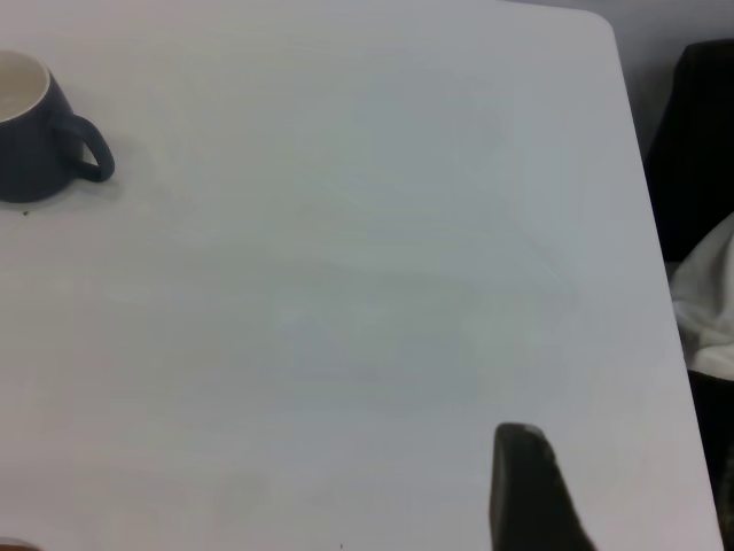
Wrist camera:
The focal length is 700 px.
- Give the depth of the cup relative to the camera. (in cm)
- 50.9 cm
- Where along the depth axis is the surface at <40, 443>, counting from the camera (cm)?
- 46.7 cm
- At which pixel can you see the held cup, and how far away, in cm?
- No held cup in view, so I can't say.
